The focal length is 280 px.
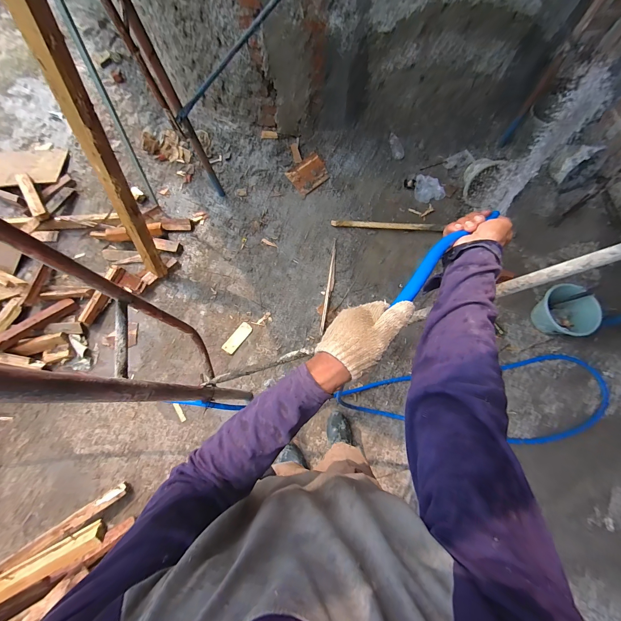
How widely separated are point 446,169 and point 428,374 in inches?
73.86

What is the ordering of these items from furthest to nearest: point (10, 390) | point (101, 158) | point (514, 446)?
point (514, 446) > point (101, 158) > point (10, 390)

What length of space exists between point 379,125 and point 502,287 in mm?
1814

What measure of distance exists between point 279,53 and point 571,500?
2.476 metres

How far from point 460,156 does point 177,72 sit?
1804mm

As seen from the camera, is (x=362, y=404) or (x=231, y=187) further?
(x=231, y=187)

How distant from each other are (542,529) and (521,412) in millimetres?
1375

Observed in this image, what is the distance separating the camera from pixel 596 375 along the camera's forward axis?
1.377 meters

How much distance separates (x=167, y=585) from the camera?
0.702 feet

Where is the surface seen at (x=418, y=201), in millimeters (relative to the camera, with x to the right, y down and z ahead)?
(658, -663, 1735)

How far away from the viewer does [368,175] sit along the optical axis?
71.06 inches

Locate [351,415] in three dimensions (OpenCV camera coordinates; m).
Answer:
(0.195, 0.500, 1.349)

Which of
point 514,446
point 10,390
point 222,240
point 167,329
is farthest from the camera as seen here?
point 222,240

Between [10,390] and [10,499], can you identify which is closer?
[10,390]

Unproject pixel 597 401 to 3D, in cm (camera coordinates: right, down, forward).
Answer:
(135.0, 42.8, 134.0)

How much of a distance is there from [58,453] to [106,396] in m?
1.374

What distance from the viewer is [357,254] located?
163.5 centimetres

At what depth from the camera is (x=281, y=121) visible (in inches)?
69.12

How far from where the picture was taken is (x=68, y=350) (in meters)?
1.500

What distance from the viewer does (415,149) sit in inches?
72.57

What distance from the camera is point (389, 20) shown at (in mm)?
1371

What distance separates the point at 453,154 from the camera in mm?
1799

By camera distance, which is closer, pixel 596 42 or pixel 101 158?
pixel 101 158
